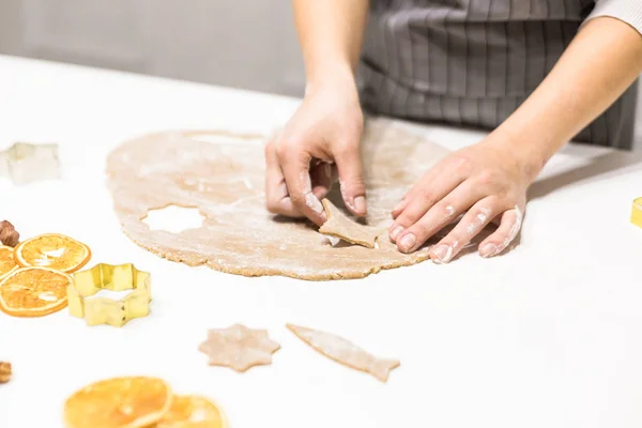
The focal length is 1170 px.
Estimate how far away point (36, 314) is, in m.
0.830
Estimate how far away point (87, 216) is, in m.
0.975
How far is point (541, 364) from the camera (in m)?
0.797
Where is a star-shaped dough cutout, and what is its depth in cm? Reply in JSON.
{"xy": [239, 348], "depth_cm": 80.0}
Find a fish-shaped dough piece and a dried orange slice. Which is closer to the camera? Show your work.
Fish-shaped dough piece: pixel (345, 352), depth ≈ 79.9 cm
Dried orange slice: pixel (52, 253), depth ≈ 90.8 cm
Comparison: 79.9 < 90.8
Closer: fish-shaped dough piece
